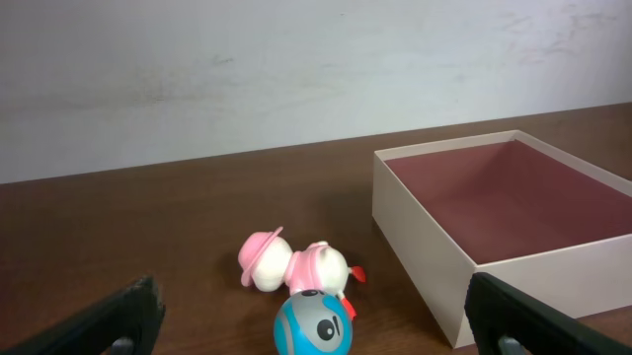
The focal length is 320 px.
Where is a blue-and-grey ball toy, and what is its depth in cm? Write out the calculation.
Pixel: (312, 321)
Opposite edges: (275, 322), (351, 322)
Size in pixels = 351 − 275 = 76 px
True size ≈ 5.5 cm
Distance from the camera = focal length × true size ÷ size in pixels = 320 × 5.5 ÷ 76 = 23.2 cm
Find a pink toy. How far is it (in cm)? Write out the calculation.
Pixel: (312, 269)
Opposite edges: (240, 249), (346, 281)
Size in pixels = √((346 − 240)² + (281 − 249)²) = 111 px
True size ≈ 10.4 cm
Distance from the camera = focal length × true size ÷ size in pixels = 320 × 10.4 ÷ 111 = 30.0 cm
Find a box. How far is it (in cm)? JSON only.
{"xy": [495, 206], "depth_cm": 41.3}
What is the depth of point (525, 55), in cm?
64.0
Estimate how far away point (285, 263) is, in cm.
30.0
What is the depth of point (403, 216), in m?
0.325
